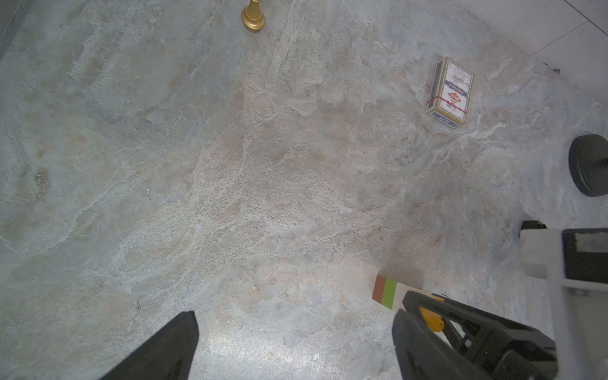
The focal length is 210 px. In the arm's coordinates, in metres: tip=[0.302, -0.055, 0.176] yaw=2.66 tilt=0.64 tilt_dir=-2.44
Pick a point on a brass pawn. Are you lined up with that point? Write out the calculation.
Brass pawn: pixel (253, 18)
Where the gripper would land if lowered straight down: (259, 261)
Error right in the picture ~ -0.012 m
Error up in the picture ~ 0.275 m
Picture right, in the arm's axes = (cos(yaw), sin(yaw)) = (cos(2.66), sin(2.66)) = (-0.886, 0.463)
Picture up, in the arm's axes = (-sin(yaw), cos(yaw)) = (-0.463, -0.886)
Move = error right * picture right + error up * picture up = -0.012 * (-0.886, 0.463) + 0.275 * (-0.463, -0.886) = (-0.117, -0.249) m
New position = tip + move = (0.302, -0.055) + (-0.117, -0.249) = (0.185, -0.304) m
Length of the move = sqrt((-0.117)**2 + (-0.249)**2) = 0.275 m
Lined up (within 0.02 m)? 0.275 >= 0.02, so no
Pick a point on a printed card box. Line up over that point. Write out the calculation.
Printed card box: pixel (449, 92)
Where the gripper would land if lowered straight down: (259, 261)
Error right in the picture ~ 0.279 m
Error up in the picture ~ 0.222 m
Picture right, in the arm's axes = (cos(yaw), sin(yaw)) = (cos(2.66), sin(2.66)) = (-0.886, 0.463)
Picture up, in the arm's axes = (-sin(yaw), cos(yaw)) = (-0.463, -0.886)
Move = error right * picture right + error up * picture up = 0.279 * (-0.886, 0.463) + 0.222 * (-0.463, -0.886) = (-0.350, -0.068) m
New position = tip + move = (0.302, -0.055) + (-0.350, -0.068) = (-0.048, -0.123) m
Length of the move = sqrt((-0.350)**2 + (-0.068)**2) = 0.357 m
Lined up already (within 0.02 m)? 0.357 >= 0.02, so no
